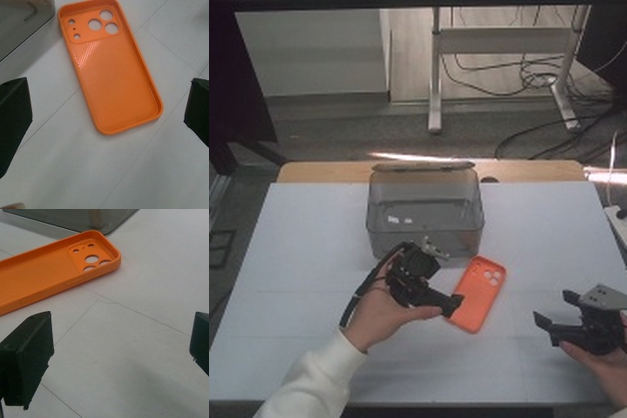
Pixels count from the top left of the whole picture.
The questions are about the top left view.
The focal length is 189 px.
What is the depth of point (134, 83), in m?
0.208
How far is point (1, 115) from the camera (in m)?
0.073
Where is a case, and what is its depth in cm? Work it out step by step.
Pixel: (112, 65)
Edge pixels: (77, 74), (140, 51)
Size in the image = sqrt((140 - 77)^2 + (74 - 51)^2) = 67 px
Real size: about 7.7 cm
Distance = focal length * real size / size in the image = 189 * 7.7 / 67 = 21.7 cm
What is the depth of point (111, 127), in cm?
19.2
